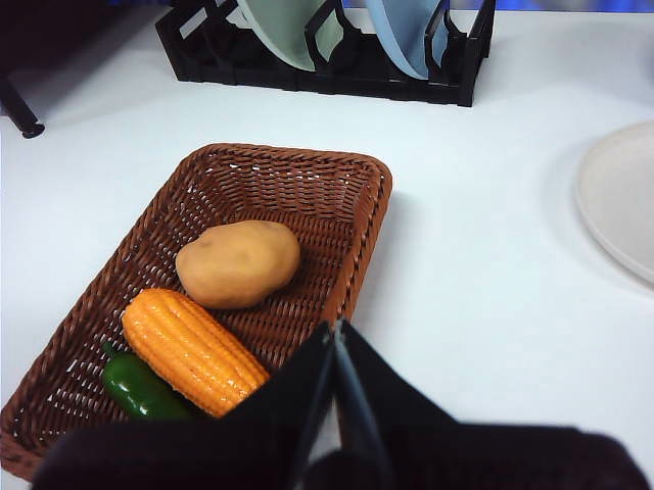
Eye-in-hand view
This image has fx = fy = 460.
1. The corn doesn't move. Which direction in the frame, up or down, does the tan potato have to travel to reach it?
down
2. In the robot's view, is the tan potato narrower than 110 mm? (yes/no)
Yes.
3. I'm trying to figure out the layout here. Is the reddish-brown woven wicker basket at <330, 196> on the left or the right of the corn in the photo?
right
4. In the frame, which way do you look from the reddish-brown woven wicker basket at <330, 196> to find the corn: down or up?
down
